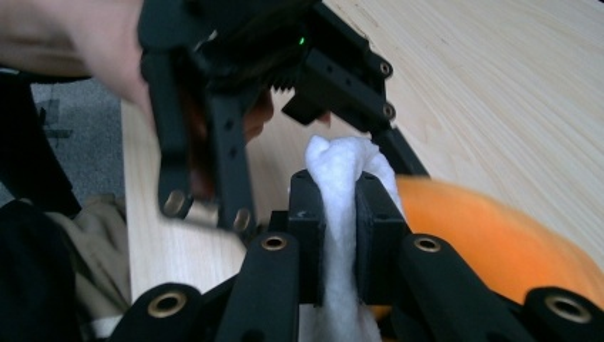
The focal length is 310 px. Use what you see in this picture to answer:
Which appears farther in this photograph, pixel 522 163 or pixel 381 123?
pixel 522 163

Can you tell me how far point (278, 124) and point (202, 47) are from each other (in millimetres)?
161

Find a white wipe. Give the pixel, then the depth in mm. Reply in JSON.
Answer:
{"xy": [339, 193], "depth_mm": 85}

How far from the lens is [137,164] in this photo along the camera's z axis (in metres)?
0.236

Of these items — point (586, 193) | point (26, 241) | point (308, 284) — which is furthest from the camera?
point (26, 241)

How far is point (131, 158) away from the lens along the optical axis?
9.45 inches

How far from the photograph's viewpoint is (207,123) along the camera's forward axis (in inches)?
4.48

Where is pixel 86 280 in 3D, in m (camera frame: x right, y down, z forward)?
(-0.186, 0.094, 0.264)

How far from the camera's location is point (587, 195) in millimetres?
228

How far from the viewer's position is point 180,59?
0.108 m

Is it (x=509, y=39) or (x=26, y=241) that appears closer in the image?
(x=26, y=241)

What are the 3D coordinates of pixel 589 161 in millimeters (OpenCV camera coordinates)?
(231, -7, 247)

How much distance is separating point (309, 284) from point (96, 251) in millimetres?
293

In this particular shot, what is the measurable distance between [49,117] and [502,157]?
1.470 metres

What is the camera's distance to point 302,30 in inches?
5.03

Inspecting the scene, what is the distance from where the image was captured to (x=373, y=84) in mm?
150

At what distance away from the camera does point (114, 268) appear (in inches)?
11.09

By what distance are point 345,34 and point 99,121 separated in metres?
1.302
